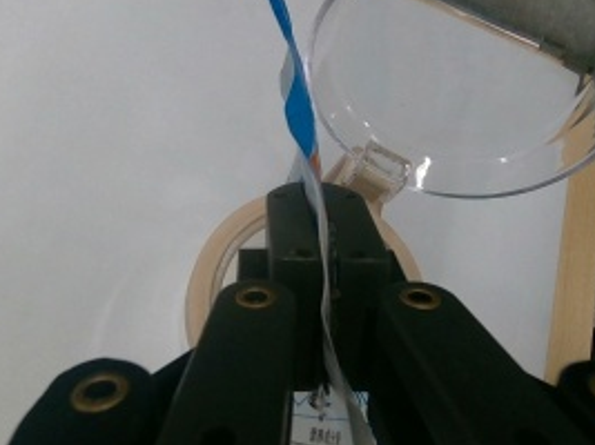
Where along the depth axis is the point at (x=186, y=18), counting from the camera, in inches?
Somewhere near 11.1 inches.
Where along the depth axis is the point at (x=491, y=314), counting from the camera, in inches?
Somewhere near 10.9 inches.
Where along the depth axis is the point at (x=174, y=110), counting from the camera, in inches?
Somewhere near 10.4 inches.
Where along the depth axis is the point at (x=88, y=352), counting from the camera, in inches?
Somewhere near 8.5 inches.
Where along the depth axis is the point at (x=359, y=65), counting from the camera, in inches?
Somewhere near 5.3 inches.
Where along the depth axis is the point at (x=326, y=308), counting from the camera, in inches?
Somewhere near 3.6 inches.
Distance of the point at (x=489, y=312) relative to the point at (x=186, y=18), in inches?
Straight line: 9.6 inches.
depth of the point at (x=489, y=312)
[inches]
Maybe 10.9 inches.
